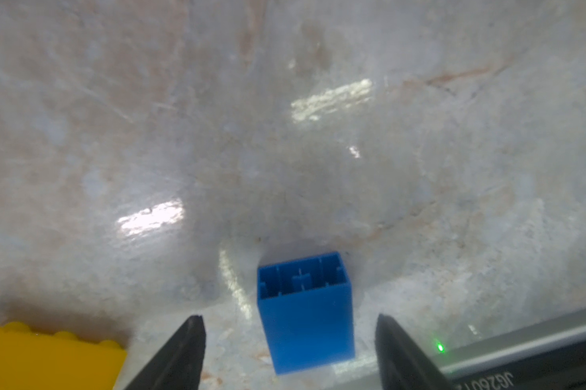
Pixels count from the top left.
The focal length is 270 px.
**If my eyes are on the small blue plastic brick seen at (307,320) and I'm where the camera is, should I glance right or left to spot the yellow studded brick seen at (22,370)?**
left

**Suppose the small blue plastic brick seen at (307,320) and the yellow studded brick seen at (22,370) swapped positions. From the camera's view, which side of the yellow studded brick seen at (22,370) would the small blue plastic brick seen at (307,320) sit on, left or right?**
left

